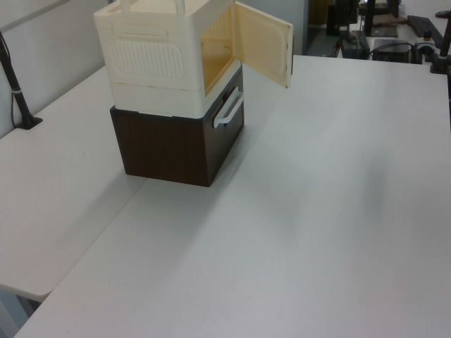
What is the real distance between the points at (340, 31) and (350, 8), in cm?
5.4
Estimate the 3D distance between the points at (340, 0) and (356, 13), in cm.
13.4
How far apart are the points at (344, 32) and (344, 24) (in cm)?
3.3
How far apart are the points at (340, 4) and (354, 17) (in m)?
0.137
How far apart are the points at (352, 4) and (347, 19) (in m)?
0.038
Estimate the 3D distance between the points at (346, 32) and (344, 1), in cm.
8.1
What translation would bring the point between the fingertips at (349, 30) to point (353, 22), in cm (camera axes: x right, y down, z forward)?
1.8, -3.0, 2.6
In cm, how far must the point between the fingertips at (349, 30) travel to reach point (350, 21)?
4.4
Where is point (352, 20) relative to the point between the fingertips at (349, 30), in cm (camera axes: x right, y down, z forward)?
1.6, -3.4, 2.3
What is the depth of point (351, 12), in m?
0.993
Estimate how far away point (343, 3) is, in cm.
96.1
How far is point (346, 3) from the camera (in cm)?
95.6
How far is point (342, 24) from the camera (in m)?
0.989
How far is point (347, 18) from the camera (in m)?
0.984
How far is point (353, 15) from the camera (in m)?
1.079
